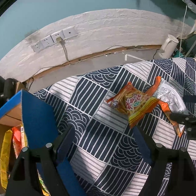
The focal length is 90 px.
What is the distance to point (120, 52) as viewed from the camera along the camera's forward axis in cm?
74.7

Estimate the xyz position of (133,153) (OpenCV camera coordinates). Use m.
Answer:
(0.075, 0.120, 0.163)

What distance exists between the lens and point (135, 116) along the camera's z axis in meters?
0.142

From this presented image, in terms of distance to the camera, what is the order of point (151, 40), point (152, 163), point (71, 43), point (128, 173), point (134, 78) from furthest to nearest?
1. point (151, 40)
2. point (71, 43)
3. point (134, 78)
4. point (128, 173)
5. point (152, 163)

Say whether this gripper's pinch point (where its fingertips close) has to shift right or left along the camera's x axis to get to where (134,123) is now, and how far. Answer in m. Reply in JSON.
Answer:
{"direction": "right", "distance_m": 0.053}

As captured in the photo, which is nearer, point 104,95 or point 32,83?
point 104,95

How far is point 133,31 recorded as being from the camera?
569 mm

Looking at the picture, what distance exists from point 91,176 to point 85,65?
736 mm

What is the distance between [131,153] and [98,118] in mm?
107

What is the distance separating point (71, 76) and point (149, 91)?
0.197 metres

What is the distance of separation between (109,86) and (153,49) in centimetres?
89.9

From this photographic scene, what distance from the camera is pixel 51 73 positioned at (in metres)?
0.751

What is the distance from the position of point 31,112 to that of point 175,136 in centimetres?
33.5

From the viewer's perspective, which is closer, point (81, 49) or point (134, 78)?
point (134, 78)

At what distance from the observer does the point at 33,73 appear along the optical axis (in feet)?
2.294

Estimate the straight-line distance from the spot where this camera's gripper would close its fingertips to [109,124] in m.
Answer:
0.063

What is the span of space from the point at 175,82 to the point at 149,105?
0.185 metres

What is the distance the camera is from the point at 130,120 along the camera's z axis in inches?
5.59

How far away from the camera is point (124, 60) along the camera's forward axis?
2.343 ft

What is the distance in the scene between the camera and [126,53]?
0.737 meters

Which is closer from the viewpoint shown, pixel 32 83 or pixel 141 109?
pixel 141 109

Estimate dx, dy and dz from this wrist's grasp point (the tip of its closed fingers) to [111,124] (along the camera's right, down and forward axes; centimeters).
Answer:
(2.0, 1.6, 5.8)

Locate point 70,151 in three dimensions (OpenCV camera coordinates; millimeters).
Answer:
(-64, 122, 180)

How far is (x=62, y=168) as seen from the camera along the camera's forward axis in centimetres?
12.9

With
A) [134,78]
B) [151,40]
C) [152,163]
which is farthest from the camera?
[151,40]

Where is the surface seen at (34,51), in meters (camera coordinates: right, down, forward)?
(-0.486, -0.351, 0.512)

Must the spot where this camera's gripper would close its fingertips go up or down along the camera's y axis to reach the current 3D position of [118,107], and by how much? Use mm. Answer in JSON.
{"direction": "up", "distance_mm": 21}
